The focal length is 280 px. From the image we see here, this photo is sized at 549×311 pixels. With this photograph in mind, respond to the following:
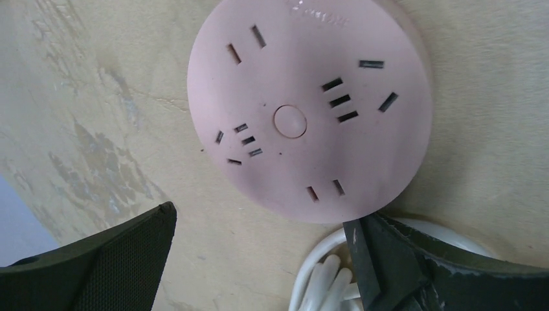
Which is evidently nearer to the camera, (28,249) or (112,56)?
(112,56)

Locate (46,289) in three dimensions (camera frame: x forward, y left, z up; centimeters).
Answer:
(6.3, 5.4, -3.0)

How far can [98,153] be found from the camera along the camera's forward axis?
0.800 feet

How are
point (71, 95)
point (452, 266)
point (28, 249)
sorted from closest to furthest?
1. point (452, 266)
2. point (71, 95)
3. point (28, 249)

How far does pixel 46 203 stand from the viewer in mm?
362

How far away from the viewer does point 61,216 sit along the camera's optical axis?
0.361m

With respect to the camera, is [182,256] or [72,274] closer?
[72,274]

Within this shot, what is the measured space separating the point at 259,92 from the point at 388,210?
0.298 feet

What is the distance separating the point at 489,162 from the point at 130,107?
210 millimetres

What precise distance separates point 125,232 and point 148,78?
4.32 inches

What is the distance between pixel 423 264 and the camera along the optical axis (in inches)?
3.09

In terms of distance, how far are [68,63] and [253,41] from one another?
0.178 m

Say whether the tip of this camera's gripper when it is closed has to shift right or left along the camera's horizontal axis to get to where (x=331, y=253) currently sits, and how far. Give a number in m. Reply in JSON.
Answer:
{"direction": "right", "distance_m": 0.041}

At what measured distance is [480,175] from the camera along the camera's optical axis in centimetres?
11.6

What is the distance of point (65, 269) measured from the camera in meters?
0.069

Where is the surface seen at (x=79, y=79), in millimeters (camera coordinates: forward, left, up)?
(204, 148, 58)

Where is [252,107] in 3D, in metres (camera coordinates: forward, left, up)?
(0.110, 0.010, 0.020)

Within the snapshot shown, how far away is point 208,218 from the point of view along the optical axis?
217mm

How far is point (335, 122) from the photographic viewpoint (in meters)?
0.101

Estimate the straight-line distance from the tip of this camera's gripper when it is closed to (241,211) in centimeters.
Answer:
5.3

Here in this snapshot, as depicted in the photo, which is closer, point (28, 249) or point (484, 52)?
point (484, 52)

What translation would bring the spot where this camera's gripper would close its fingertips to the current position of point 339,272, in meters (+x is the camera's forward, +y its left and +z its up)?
(0.012, -0.043, -0.042)

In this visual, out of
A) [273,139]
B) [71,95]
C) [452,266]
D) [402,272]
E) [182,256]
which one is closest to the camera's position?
[452,266]

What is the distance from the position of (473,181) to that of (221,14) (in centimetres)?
12.3

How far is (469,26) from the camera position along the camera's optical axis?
3.74 inches

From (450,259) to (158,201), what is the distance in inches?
8.74

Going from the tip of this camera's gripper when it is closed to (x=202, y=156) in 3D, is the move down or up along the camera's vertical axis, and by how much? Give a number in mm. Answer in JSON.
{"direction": "up", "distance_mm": 25}
